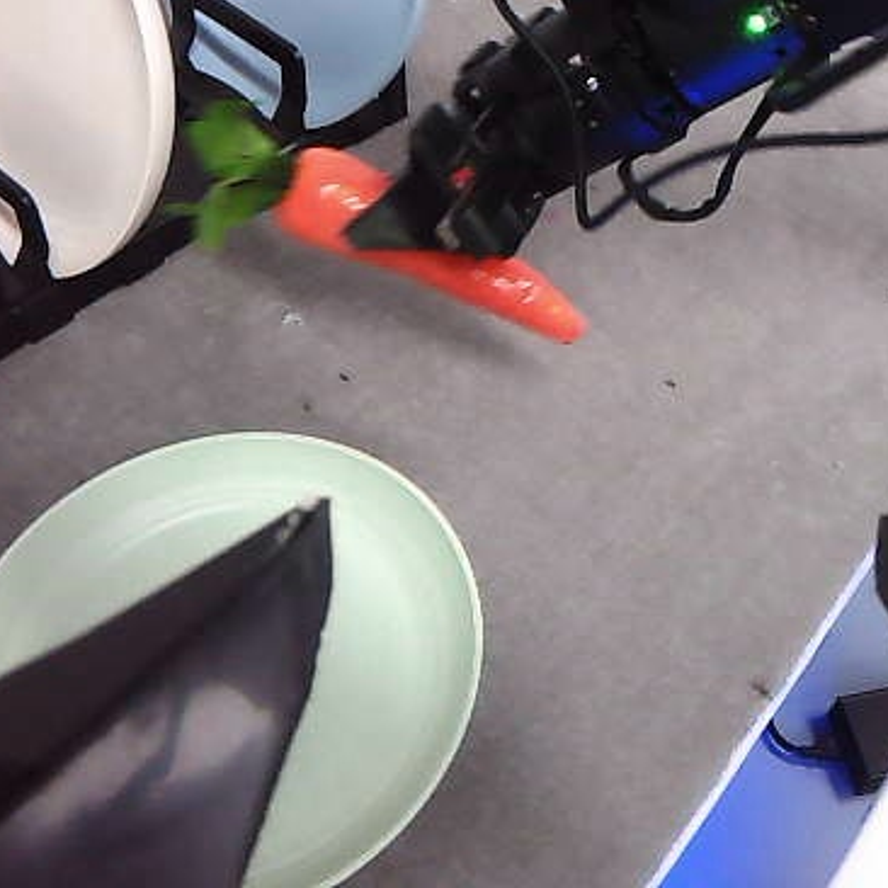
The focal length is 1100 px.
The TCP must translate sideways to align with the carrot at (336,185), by 12.9 cm to the left.
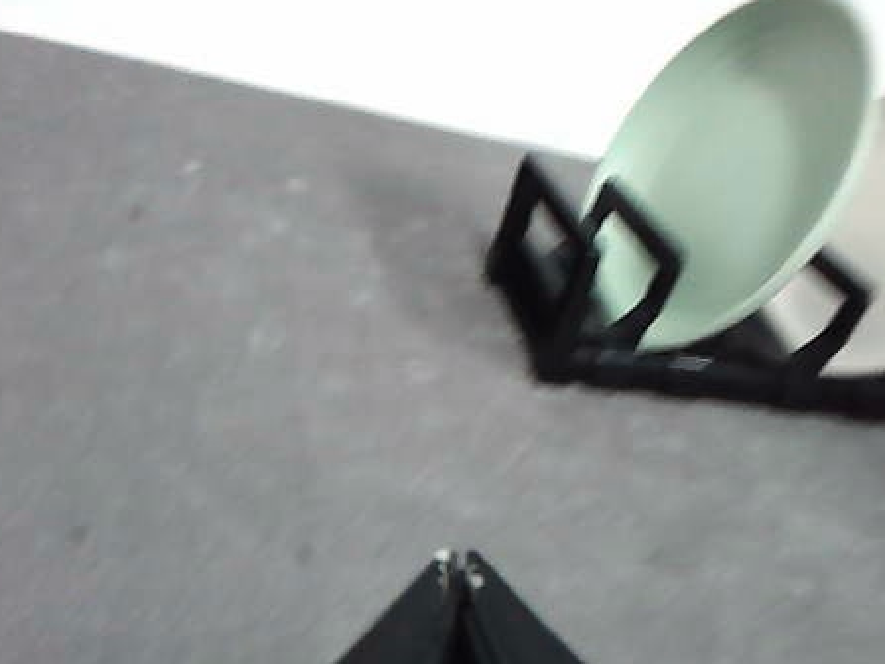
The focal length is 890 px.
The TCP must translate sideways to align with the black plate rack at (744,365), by 16.0 cm to the right.
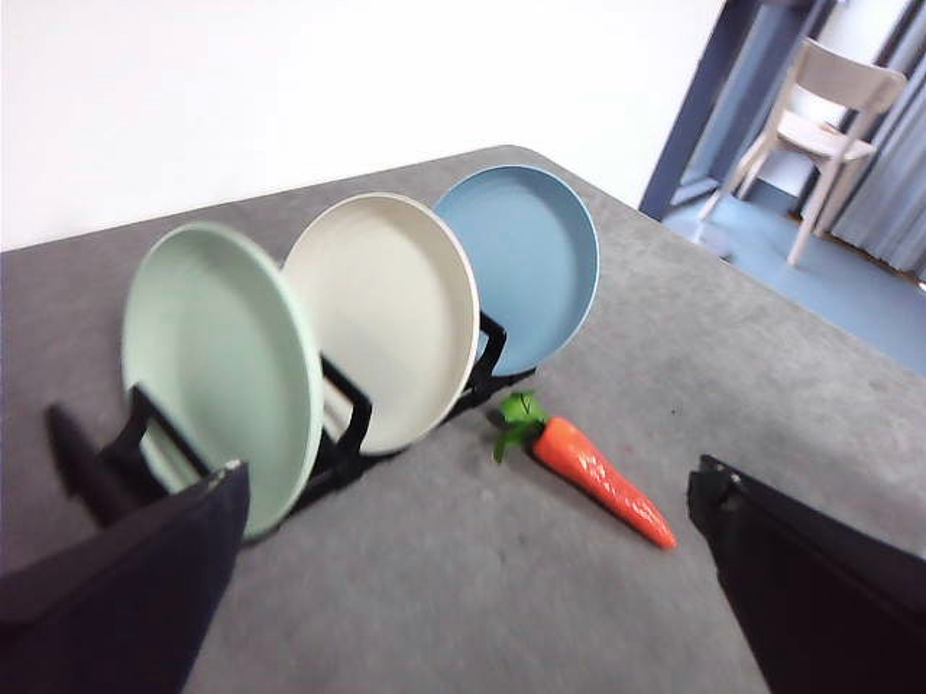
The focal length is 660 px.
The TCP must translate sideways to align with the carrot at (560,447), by 7.3 cm to the right.
